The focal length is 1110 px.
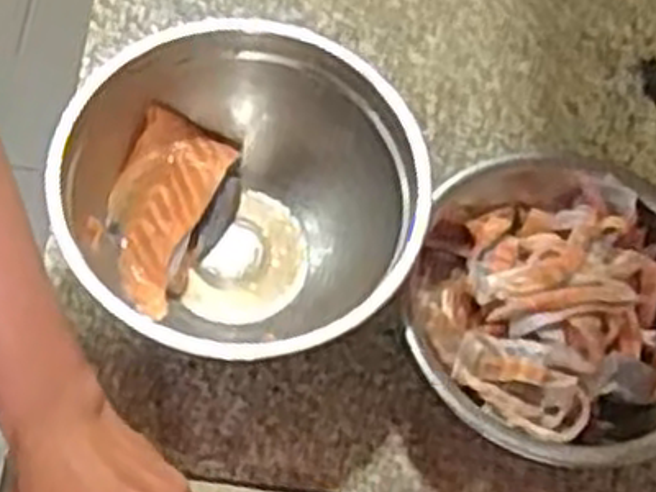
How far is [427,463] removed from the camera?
2.230ft

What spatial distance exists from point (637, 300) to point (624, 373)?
4.4cm

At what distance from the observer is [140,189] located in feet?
2.291

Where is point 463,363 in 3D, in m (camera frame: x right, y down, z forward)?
(0.077, 0.068, 0.666)

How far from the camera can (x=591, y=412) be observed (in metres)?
0.661

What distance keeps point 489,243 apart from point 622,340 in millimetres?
94

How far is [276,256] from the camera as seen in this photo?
0.709 m

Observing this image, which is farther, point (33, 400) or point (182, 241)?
point (182, 241)

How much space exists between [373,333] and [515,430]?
0.109 meters

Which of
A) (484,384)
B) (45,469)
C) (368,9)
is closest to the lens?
(45,469)

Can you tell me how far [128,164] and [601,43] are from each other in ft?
1.173

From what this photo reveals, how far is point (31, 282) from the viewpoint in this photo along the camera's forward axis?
545mm

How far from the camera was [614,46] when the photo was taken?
0.828 metres

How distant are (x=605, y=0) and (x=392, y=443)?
14.64 inches

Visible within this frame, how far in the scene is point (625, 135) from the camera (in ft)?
2.618

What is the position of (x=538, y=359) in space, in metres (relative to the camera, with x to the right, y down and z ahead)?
(0.116, 0.064, 0.647)

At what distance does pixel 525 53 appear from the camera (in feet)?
2.662

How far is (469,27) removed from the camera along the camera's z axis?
2.700ft

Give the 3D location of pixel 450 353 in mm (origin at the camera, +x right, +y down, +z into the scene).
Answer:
(71, 63, 673)

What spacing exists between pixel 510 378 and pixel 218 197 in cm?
21.3

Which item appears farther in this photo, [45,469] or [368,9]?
[368,9]

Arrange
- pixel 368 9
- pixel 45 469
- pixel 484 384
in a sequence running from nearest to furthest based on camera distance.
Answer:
pixel 45 469, pixel 484 384, pixel 368 9

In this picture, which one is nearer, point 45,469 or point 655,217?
point 45,469
